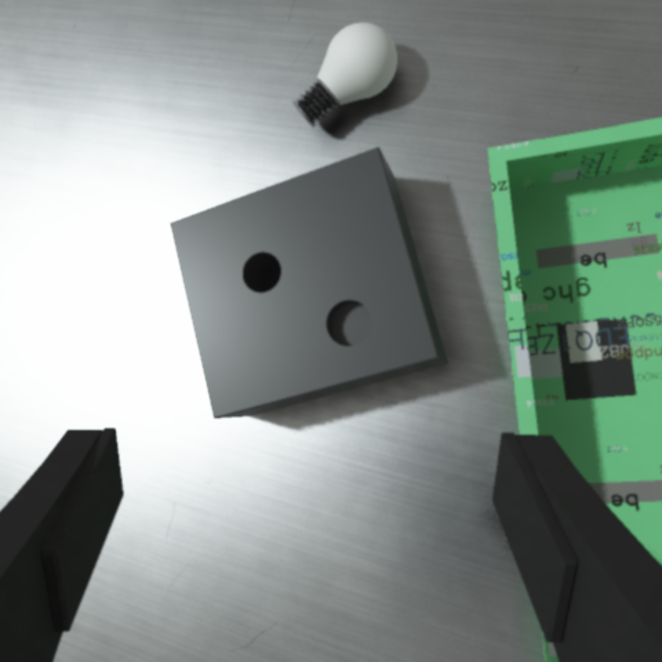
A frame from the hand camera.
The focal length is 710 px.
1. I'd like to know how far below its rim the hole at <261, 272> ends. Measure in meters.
0.023
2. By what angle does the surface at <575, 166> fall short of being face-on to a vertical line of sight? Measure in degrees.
90
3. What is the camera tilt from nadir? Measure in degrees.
15
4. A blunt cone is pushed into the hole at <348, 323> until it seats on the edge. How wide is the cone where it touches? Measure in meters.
0.014
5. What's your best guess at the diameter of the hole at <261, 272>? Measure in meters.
0.013
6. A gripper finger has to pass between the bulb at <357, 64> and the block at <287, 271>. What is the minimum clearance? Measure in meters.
0.023
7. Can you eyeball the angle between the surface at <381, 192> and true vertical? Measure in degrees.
89
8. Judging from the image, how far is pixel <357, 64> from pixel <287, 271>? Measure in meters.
0.072
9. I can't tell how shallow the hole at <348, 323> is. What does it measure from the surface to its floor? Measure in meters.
0.007
